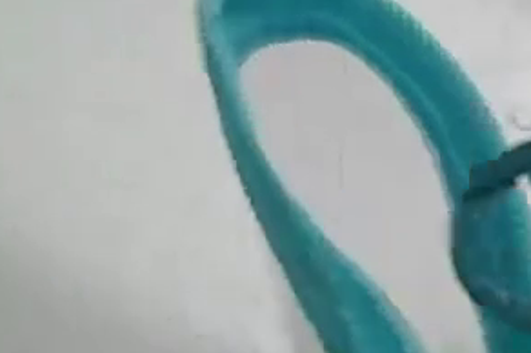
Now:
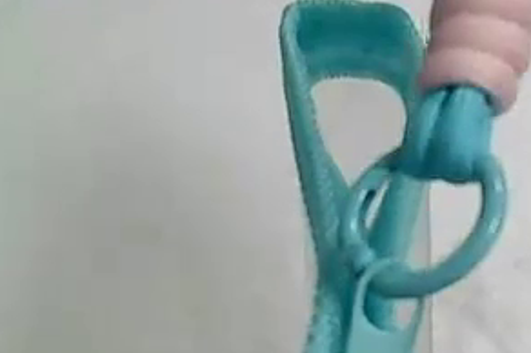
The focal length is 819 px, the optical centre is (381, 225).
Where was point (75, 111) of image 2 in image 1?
[54, 22]
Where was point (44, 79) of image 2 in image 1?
out of view
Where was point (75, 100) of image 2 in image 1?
[57, 11]
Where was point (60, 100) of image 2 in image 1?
[40, 7]
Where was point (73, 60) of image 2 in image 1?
out of view
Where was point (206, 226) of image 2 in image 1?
[174, 181]
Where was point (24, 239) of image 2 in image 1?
out of view
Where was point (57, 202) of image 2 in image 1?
[14, 117]
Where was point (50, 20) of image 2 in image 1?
out of view
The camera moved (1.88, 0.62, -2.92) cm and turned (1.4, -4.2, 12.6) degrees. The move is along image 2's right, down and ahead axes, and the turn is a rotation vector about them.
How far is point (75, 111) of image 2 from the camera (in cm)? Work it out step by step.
In image 1: (54, 22)
Lens distortion: small
Without the rotation = (54, 22) rotated by (-1.4, 4.2, -12.6) degrees = (90, 115)
Disparity in x = 90 - 75 = 15 px
Pixels from centre = 90 - 381 = -291 px
Depth = (focal length * move right - pixels from centre * move ahead) / disparity = (819 * 1.88 - (-291) * (-2.92)) / 15 = (1539.72 - 849.72) / 15 = 690 / 15 = 46.0 cm
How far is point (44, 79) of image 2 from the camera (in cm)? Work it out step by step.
In image 1: out of view, so can't triangulate
Depth: about 46.8 cm
